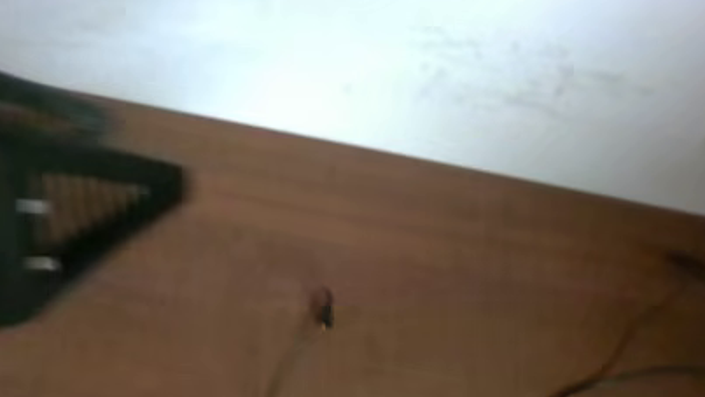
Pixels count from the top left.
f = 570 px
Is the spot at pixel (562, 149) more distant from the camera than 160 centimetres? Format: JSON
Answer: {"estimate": false}
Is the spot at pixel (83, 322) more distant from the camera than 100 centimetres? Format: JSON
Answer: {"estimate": false}
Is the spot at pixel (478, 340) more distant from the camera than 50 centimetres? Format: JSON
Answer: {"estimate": true}
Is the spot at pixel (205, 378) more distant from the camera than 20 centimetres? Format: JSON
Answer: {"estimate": true}
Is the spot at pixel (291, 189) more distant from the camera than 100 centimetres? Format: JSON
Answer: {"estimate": false}
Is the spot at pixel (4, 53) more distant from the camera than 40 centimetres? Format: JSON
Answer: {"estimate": true}
